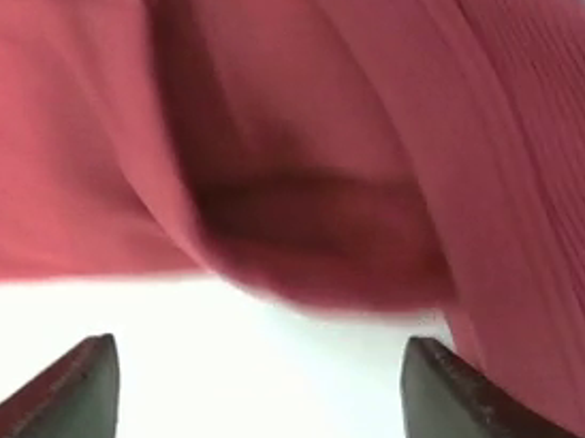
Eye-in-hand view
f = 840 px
what's the gap in depth from the surface at (x=577, y=86) to the surface at (x=18, y=370)
[meters] Round it. Answer: The gap is 0.09 m.
what depth is the surface at (x=165, y=105) at
[meters] Round it. Answer: About 0.18 m.
Please verify whether the lens is less than 0.28 m from the surface at (x=201, y=148). Answer: yes
Taking 0.38 m as the threshold, is the surface at (x=289, y=1) beyond it from the camera? Answer: no
Check whether the distance from the camera to the surface at (x=331, y=163) is below 0.29 m. Answer: yes
Checking: how far is the surface at (x=319, y=195) from my camera right now in meters? Round it. Answer: Looks like 0.18 m.
